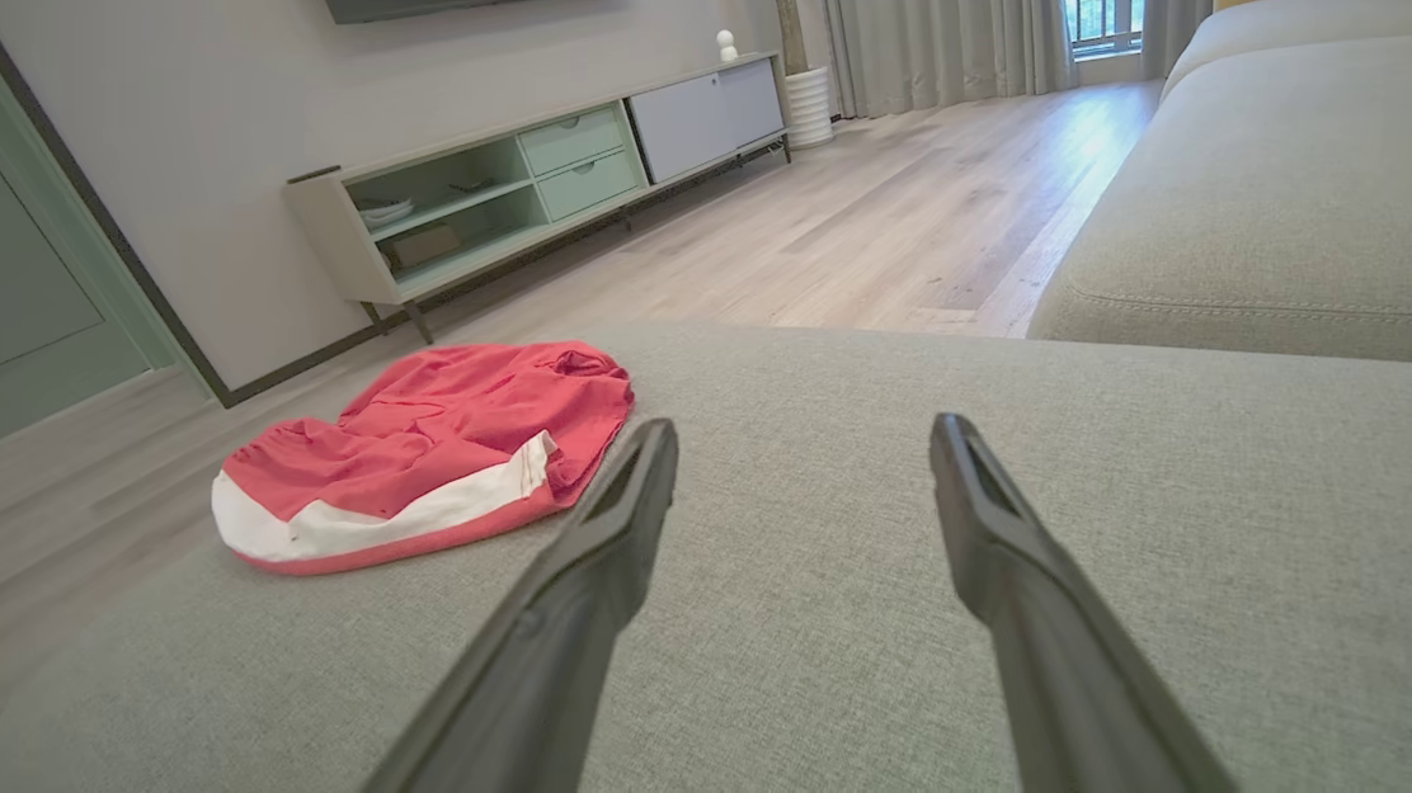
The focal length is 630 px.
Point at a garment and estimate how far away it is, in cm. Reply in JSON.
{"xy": [464, 448], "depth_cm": 35.1}
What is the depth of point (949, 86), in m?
3.482
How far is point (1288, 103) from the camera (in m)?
0.733
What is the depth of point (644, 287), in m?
1.849
